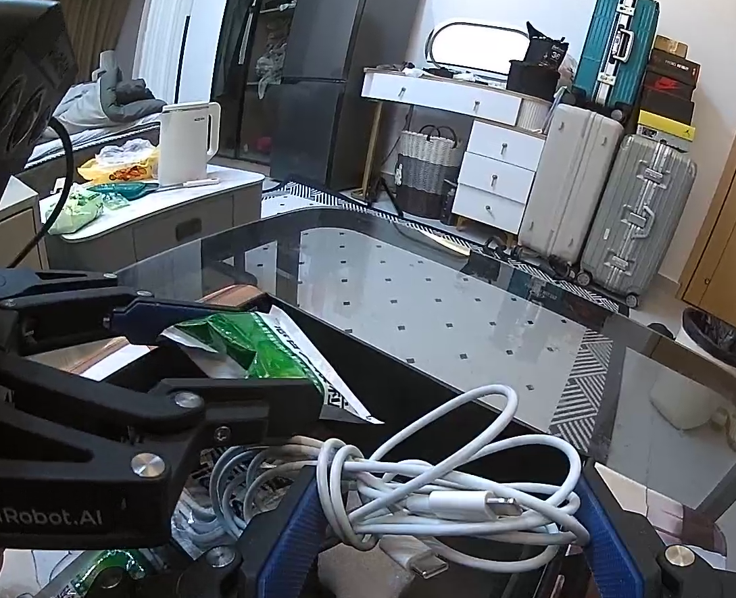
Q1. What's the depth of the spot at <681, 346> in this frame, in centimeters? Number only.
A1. 39

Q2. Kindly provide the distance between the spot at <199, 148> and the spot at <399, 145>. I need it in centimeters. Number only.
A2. 137

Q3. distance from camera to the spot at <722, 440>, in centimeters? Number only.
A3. 26

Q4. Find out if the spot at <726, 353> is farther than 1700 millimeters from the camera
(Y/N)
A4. N

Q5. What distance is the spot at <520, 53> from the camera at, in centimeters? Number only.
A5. 179

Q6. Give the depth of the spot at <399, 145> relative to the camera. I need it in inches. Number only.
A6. 85

